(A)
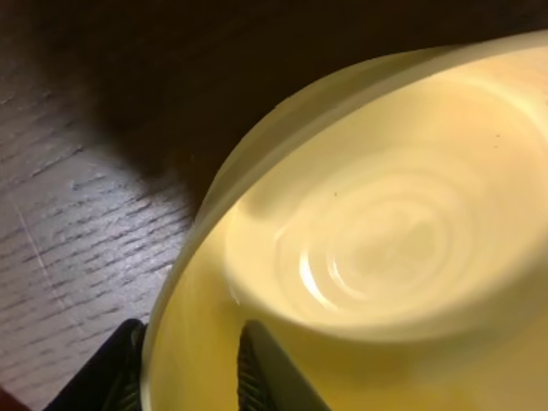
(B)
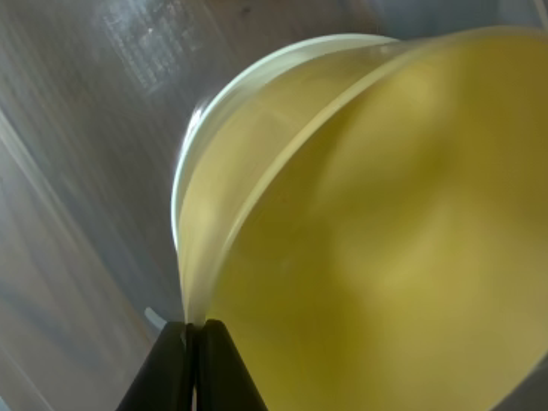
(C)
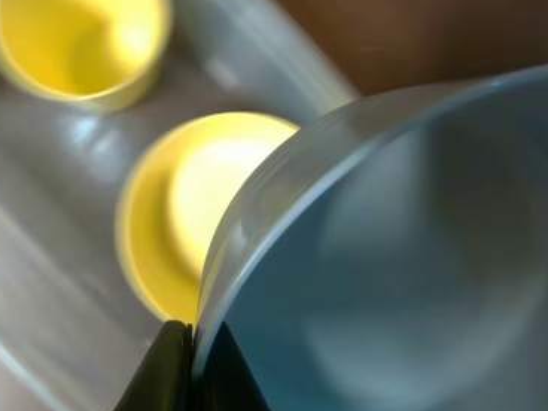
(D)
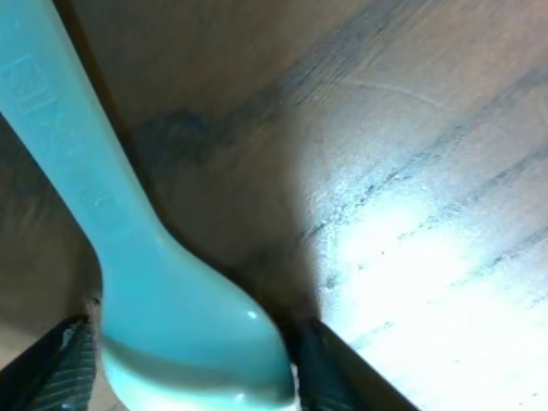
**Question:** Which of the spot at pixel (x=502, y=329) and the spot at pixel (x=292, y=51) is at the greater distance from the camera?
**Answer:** the spot at pixel (x=502, y=329)

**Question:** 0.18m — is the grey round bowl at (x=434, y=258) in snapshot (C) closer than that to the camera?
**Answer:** yes

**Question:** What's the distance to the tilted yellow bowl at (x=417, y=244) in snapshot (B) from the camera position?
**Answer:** about 0.176m

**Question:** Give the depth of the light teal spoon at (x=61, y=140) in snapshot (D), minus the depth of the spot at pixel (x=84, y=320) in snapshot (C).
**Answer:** -0.226m

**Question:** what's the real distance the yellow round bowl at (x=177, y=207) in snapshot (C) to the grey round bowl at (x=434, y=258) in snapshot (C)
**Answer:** about 0.194m

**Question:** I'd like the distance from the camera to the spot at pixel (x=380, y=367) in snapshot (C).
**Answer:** about 0.138m

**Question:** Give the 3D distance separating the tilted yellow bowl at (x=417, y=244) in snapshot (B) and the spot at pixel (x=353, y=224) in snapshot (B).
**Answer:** about 0.023m

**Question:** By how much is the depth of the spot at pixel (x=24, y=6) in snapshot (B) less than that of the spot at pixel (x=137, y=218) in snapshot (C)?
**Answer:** 0.092m

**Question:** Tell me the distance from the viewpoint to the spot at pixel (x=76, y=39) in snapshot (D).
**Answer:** about 0.066m

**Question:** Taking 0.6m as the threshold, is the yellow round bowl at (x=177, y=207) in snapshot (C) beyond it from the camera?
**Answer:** no

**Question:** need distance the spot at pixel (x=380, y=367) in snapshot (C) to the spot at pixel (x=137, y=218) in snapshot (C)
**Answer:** about 0.176m

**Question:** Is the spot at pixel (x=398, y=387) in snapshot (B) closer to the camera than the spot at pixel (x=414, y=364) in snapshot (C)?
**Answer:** no

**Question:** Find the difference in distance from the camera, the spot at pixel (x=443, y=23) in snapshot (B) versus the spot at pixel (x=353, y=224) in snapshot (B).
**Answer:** about 0.044m

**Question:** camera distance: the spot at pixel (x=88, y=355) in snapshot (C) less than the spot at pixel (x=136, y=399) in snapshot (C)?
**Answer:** no

